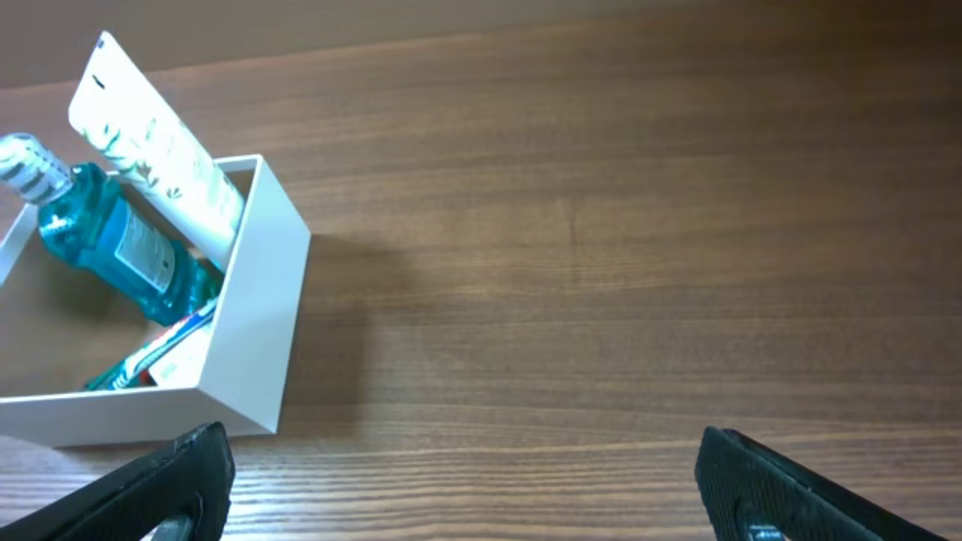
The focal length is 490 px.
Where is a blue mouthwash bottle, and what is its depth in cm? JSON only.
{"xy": [98, 235], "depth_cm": 32.3}
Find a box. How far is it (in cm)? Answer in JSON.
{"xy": [75, 325], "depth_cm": 40.0}
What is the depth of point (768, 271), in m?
0.386
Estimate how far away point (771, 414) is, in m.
0.328
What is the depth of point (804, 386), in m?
0.335
